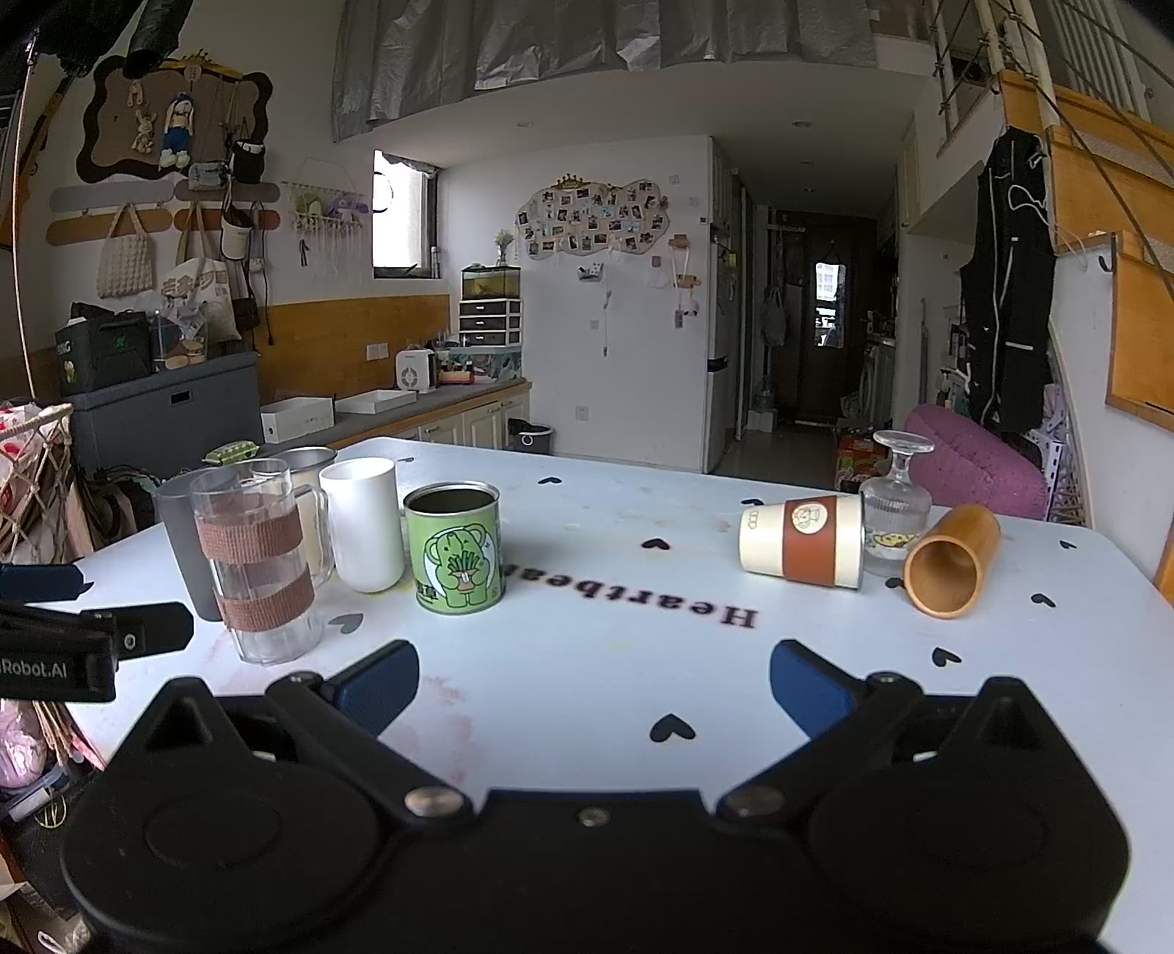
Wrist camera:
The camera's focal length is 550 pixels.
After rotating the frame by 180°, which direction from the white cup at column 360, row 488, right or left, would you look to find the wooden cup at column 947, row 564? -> left
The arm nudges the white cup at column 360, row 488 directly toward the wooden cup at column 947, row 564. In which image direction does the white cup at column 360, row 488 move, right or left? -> right
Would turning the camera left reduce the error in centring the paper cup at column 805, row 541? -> no
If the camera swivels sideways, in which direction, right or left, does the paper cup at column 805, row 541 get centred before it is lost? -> right
